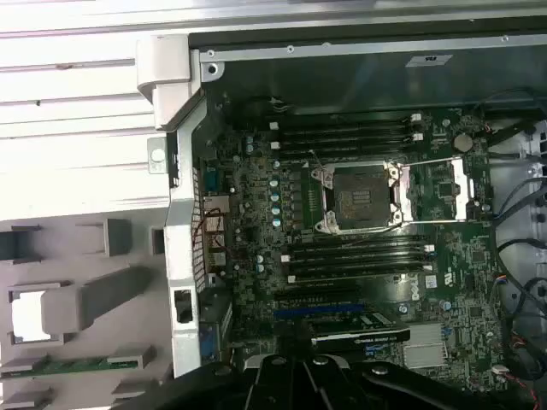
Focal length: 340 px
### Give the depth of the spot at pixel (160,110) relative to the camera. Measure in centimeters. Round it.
Around 21 centimeters.

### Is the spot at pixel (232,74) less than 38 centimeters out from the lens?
yes

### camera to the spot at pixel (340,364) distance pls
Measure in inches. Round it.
Roughly 4 inches.

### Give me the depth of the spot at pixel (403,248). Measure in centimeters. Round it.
It's about 36 centimeters away.

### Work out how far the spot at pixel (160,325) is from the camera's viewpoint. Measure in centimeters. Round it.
Its depth is about 36 centimeters.

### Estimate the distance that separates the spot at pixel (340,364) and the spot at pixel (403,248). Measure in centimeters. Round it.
About 27 centimeters, straight-line.

